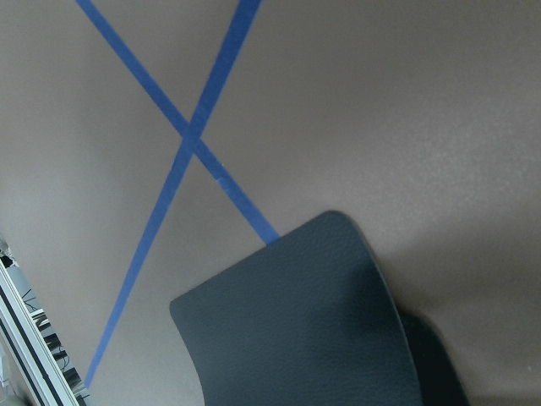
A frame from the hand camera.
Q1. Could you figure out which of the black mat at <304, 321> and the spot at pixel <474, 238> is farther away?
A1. the black mat at <304, 321>

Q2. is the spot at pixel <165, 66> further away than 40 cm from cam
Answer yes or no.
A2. no

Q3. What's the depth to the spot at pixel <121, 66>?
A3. 22.4 cm

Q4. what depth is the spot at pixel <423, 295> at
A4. 13.8 cm

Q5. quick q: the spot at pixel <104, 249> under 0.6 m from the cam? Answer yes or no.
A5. yes

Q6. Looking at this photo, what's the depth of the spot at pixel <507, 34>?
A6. 10.1 cm

